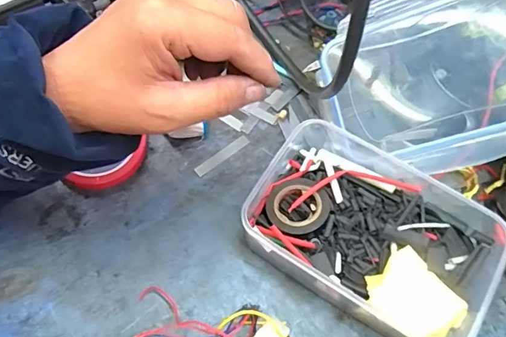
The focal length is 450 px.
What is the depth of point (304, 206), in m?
0.396
